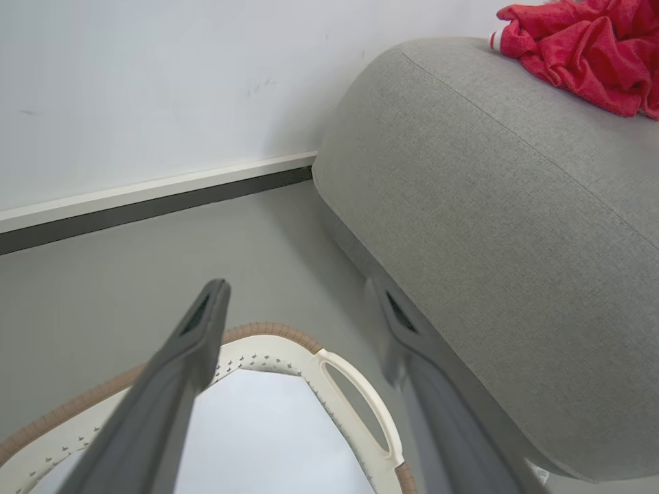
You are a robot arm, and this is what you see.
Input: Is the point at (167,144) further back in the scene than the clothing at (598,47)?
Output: yes
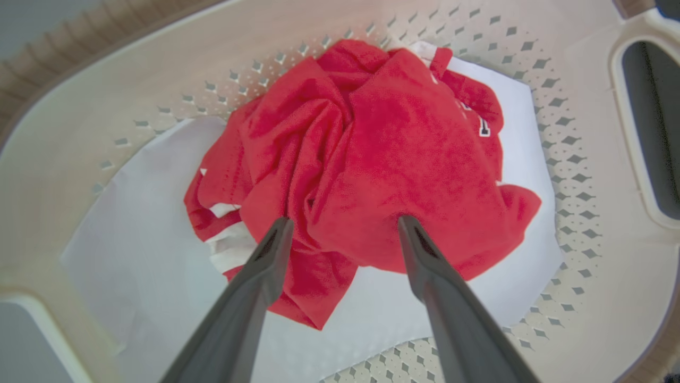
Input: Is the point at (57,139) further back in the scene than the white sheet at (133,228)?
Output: no
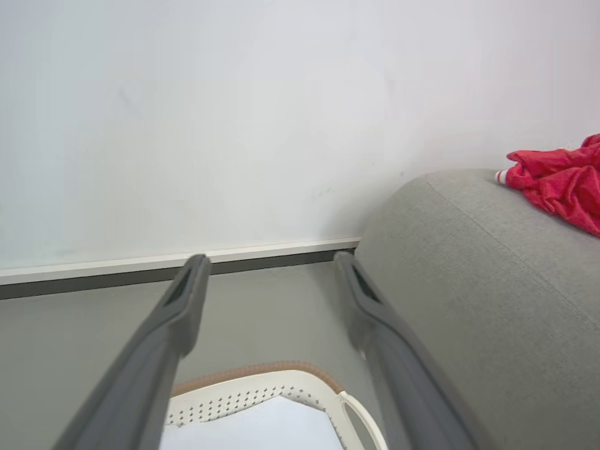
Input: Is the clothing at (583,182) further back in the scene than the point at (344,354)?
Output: no
